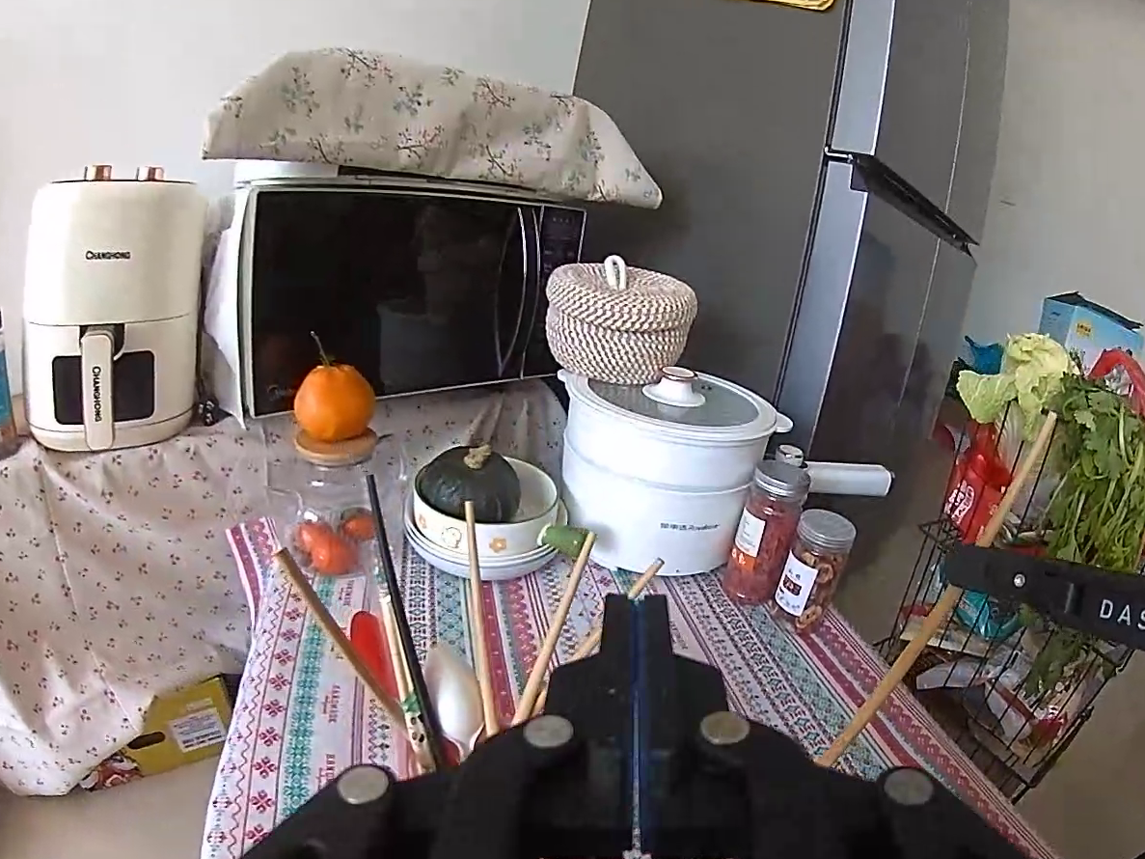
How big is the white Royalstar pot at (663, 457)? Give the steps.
True size ≈ 21.6 cm
Edges: (674, 368), (680, 574)
Size in the image = √((680 − 674)² + (574 − 368)²) = 206 px
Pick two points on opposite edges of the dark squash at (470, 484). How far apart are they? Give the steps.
True size ≈ 10.3 cm
Edges: (415, 484), (519, 484)
Size in the image = 519 − 415 = 104 px
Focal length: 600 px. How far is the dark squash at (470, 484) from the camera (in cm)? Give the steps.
Distance from the camera = focal length × true size ÷ size in the image = 600 × 10.3 ÷ 104 = 59.4 cm
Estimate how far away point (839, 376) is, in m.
0.788
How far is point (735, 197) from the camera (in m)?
0.790
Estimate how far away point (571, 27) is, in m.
0.901
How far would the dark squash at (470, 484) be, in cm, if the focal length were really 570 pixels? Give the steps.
Distance from the camera = focal length × true size ÷ size in the image = 570 × 10.3 ÷ 104 = 56.5 cm
